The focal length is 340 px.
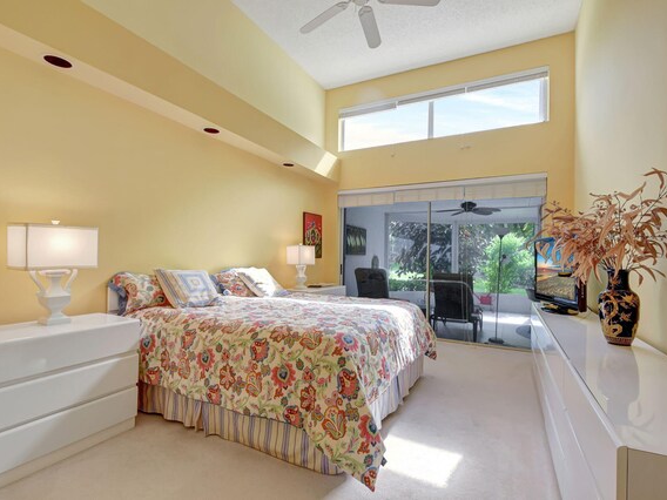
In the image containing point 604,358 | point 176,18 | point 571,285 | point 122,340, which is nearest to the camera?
point 604,358

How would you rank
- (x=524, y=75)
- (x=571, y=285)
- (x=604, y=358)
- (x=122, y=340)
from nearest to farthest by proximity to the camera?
(x=604, y=358) → (x=122, y=340) → (x=571, y=285) → (x=524, y=75)

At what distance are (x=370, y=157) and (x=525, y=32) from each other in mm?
2372

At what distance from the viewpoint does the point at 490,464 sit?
6.19 ft

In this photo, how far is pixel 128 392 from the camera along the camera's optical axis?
85.6 inches

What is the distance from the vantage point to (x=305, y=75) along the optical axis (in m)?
5.06

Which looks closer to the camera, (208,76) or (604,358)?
(604,358)

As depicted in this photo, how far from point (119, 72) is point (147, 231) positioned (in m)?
1.25

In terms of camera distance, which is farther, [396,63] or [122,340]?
[396,63]

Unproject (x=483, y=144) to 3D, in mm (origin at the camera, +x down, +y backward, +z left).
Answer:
(-1372, -4476, -1952)

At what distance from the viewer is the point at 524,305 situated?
4.38 m

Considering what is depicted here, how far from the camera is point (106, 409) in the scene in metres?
2.05

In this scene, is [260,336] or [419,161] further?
[419,161]

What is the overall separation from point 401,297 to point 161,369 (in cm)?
360

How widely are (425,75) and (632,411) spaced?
492 cm

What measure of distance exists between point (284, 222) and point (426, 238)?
2.04m

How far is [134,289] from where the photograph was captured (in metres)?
2.68

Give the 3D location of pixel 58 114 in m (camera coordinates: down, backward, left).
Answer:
(-0.95, -2.41, 1.93)

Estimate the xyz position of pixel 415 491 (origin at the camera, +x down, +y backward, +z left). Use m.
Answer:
(1.16, -1.65, -0.39)

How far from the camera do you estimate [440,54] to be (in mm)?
4538

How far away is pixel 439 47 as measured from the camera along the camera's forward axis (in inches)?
172

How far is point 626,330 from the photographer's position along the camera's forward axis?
1.60 metres

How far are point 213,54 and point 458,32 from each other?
2818 mm
